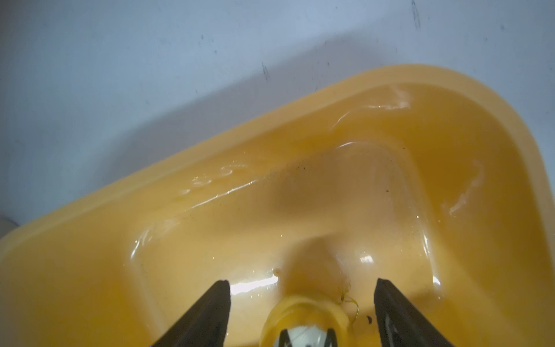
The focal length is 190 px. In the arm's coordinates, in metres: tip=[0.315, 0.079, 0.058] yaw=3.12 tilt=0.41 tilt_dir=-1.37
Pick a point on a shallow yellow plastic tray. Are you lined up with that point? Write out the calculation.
Shallow yellow plastic tray: at (388, 178)
Spot straight below the gripper: (298, 250)
Gap right in the image ≈ 0.059 m
Gap up in the image ≈ 0.048 m
Image right, in the arm's axes = (cos(yaw), sin(yaw)) = (cos(3.12), sin(3.12)) = (-1.000, 0.022)
Image up, in the arm's axes = (-sin(yaw), cos(yaw)) = (-0.022, -1.000)
Move = gap right × image right + gap up × image up = 0.059 × (-1.000, 0.022) + 0.048 × (-0.022, -1.000) = (-0.060, -0.047) m
Goal = tip + move = (0.315, 0.079) + (-0.060, -0.047) = (0.255, 0.032) m
Distance to move = √((-0.060)² + (-0.047)²) = 0.076 m
Lined up (within 0.02 m)? 0.076 ≥ 0.02, so no
